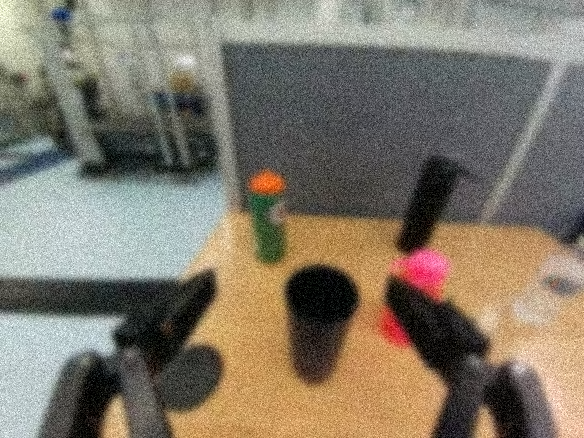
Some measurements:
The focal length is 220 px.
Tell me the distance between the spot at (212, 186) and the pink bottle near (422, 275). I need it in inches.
105.7 in
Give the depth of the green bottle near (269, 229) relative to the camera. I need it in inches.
18.8 in
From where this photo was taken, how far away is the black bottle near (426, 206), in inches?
20.1 in
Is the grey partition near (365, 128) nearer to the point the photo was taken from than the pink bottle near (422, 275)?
nope
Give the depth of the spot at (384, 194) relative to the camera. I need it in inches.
28.0 in
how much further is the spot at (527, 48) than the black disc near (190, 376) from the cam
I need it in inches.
6.7 in
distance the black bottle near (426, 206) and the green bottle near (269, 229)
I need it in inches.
14.5 in
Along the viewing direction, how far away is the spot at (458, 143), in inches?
24.4 in
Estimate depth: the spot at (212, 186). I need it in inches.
103.1 in
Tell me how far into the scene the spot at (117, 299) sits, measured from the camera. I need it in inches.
49.3 in
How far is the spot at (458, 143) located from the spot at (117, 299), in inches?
69.7 in
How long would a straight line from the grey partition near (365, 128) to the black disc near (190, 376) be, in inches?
26.6 in
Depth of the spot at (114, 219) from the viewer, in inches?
77.8 in
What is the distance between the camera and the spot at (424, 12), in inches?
186.0 in
